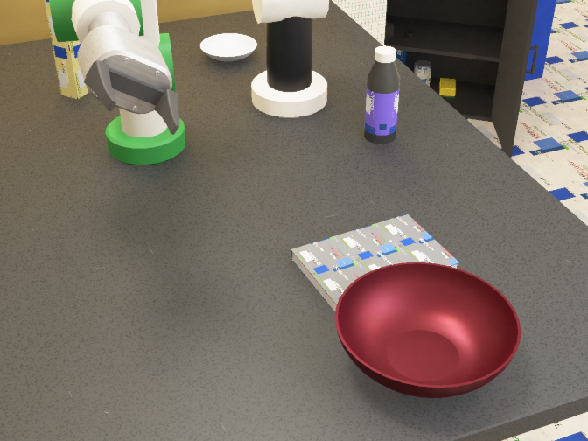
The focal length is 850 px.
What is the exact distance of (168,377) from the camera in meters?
0.895

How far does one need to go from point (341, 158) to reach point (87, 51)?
513 millimetres

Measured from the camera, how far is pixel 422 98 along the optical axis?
4.637ft

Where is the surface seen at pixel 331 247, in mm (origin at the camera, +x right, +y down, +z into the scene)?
(46, 33, 1057)

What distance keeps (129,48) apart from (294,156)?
47.7 centimetres

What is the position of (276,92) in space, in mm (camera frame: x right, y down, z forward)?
(-27, -205, 1355)

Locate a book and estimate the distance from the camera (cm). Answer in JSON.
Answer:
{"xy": [366, 254], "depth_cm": 104.5}

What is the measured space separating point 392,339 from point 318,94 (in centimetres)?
53.9

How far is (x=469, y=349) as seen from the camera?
920 millimetres

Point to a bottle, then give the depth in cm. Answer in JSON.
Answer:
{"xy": [381, 97], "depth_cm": 124.6}

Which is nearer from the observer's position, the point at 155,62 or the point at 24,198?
the point at 155,62

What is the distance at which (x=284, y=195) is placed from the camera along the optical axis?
1176 millimetres

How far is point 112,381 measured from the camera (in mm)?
891

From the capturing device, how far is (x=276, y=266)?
104.8cm

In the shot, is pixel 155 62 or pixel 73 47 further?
pixel 73 47

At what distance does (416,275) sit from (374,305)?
0.062 m

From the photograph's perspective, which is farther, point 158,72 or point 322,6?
point 322,6

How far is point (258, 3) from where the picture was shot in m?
1.276

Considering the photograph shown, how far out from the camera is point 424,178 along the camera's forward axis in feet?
3.979

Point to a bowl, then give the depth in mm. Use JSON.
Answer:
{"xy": [228, 46], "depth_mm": 1571}
